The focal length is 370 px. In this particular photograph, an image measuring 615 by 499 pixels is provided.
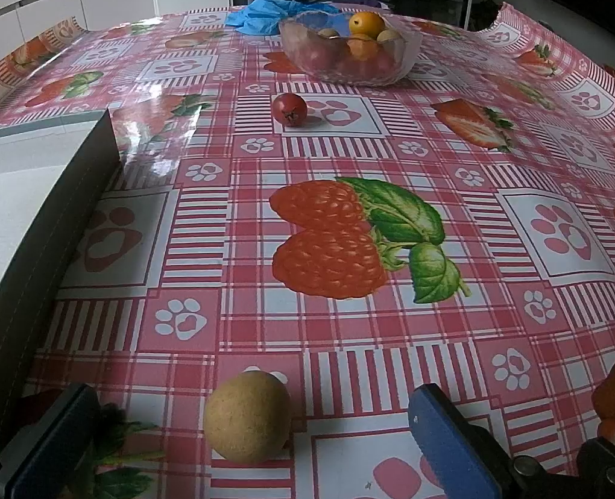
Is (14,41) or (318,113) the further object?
(14,41)

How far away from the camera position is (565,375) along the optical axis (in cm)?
12.5

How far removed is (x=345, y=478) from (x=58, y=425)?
0.084m

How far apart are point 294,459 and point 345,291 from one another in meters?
0.068

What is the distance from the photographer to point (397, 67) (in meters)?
0.290

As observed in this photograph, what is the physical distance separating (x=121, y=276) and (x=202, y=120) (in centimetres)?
14.1

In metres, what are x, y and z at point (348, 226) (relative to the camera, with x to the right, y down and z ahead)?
(0.019, -0.011, 0.173)

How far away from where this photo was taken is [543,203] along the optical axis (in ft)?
0.666

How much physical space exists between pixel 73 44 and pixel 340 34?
1.422 ft

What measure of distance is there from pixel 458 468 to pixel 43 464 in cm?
10.0

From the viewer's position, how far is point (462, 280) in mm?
156

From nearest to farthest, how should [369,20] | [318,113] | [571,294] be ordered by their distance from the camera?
[571,294], [318,113], [369,20]

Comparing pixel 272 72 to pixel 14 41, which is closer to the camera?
pixel 272 72

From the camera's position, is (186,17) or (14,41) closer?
(186,17)

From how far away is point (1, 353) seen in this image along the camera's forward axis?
0.296 ft

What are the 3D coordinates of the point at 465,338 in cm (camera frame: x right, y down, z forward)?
(6.3, 3.3, 13.5)

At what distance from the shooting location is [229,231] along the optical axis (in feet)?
0.542

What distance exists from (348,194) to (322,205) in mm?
17

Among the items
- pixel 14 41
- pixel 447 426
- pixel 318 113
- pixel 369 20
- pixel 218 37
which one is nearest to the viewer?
pixel 447 426

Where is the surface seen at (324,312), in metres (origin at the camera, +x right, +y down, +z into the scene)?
(0.007, 0.024, 0.140)

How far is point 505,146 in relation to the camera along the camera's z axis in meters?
0.248

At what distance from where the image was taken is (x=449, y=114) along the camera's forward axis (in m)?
0.276

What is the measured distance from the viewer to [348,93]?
0.938ft
